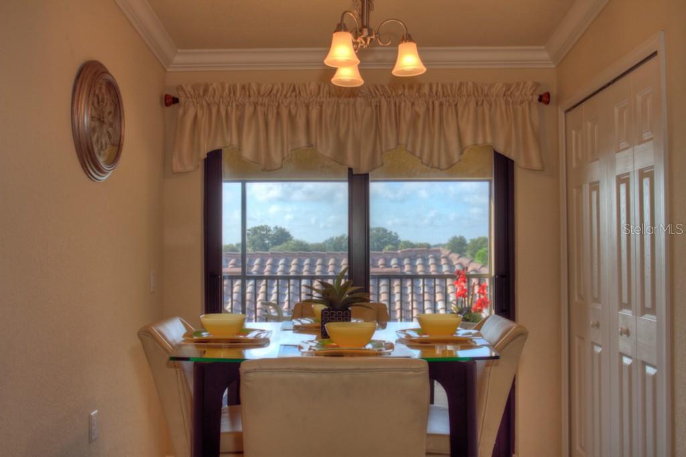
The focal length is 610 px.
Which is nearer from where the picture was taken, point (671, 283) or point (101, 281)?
point (671, 283)

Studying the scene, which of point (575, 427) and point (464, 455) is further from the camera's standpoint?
point (575, 427)

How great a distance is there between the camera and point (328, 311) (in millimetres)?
2502

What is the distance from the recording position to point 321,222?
3910 millimetres

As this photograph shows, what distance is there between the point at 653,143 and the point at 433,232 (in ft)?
5.42

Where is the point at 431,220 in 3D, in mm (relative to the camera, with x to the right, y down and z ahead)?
(568, -50, 3904)

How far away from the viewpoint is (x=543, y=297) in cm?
371

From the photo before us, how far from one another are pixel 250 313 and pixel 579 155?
2.25 m

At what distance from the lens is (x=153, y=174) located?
355cm

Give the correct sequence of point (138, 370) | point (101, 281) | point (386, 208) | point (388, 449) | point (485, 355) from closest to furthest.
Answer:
point (388, 449) → point (485, 355) → point (101, 281) → point (138, 370) → point (386, 208)

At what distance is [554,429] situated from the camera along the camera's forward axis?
3682 millimetres

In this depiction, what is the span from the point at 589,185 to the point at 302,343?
186 cm

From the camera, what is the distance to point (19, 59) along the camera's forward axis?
1.97 m

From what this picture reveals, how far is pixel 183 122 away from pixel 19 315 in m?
2.00

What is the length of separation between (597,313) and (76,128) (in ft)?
8.51

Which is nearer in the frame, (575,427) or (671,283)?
(671,283)

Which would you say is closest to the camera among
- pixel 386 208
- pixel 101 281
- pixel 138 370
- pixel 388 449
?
pixel 388 449

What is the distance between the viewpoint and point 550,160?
375 cm

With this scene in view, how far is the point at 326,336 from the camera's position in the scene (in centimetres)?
250

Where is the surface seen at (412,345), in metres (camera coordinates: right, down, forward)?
(0.26, 0.44, 2.29)

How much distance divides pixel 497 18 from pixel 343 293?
1.78 m

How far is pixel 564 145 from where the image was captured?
11.9 ft

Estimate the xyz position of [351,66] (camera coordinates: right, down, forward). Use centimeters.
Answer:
(3, -64, 237)
